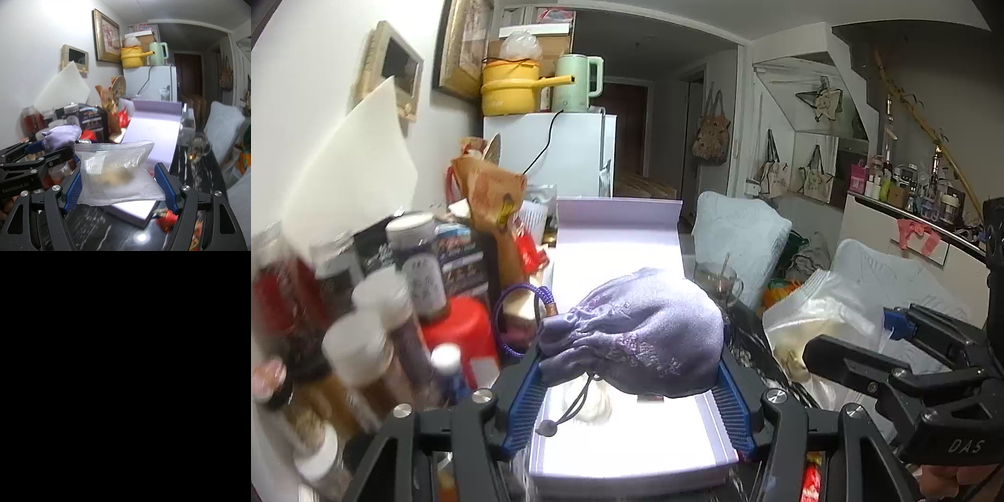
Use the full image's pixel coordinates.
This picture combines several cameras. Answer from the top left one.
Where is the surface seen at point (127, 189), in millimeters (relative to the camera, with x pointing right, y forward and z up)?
(2, 84, -50)

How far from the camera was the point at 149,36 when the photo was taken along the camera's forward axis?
995 millimetres

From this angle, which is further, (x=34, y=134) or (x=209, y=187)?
(x=34, y=134)

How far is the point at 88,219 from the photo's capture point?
252 millimetres

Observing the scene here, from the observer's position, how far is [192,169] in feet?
1.341

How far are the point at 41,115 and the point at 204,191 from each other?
69.1 centimetres

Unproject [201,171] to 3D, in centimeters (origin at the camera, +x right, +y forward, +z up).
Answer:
(31.3, 38.8, -18.0)

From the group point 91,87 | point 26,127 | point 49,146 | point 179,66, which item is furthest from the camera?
point 179,66

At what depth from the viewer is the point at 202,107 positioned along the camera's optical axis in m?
1.012

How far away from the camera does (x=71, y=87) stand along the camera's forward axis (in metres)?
0.574

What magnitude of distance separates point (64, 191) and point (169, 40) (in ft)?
10.372

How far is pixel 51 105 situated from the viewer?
0.470m

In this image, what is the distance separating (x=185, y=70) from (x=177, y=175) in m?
3.805

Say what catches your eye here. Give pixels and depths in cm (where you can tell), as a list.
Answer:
- slippery clear zip-lock plastic bag [117,173]
- tabletop [108,231]: 21.7 cm

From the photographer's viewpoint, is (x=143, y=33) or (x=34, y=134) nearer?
(x=34, y=134)

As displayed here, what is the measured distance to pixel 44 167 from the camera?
9.9 cm

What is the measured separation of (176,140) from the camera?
415mm

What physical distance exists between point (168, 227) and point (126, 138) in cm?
37.7
